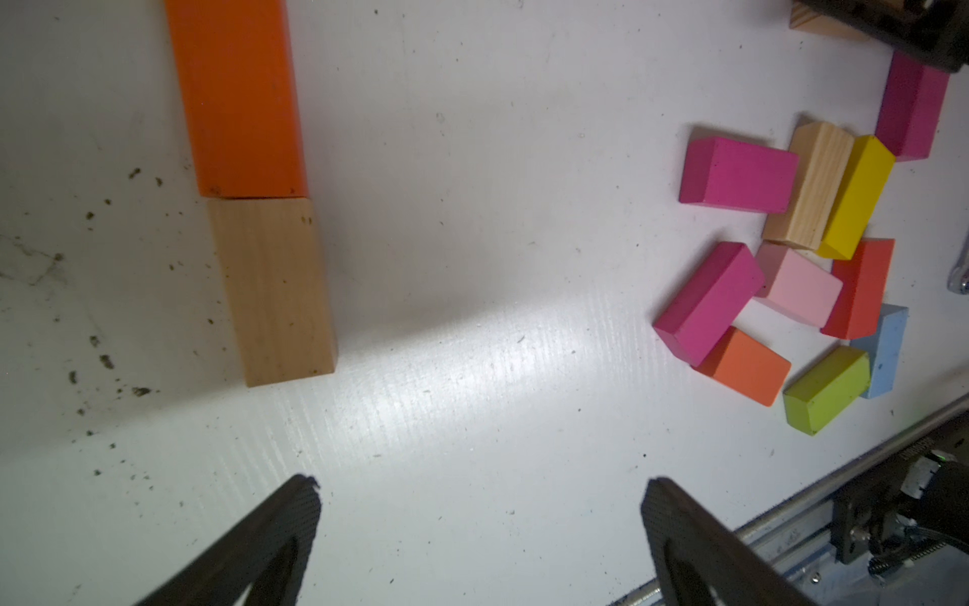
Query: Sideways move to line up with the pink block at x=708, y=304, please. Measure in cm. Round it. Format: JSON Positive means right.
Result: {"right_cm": 12}
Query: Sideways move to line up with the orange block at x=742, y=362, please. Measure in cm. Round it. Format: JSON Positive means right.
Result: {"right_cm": 15}
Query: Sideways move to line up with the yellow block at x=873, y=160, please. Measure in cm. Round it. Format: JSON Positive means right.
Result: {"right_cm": 22}
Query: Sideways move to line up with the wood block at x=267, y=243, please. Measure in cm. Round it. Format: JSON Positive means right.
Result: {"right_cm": -7}
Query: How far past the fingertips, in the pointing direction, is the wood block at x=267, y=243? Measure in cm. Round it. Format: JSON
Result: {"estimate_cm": 4}
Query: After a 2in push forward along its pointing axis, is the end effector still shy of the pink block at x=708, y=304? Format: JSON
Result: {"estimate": true}
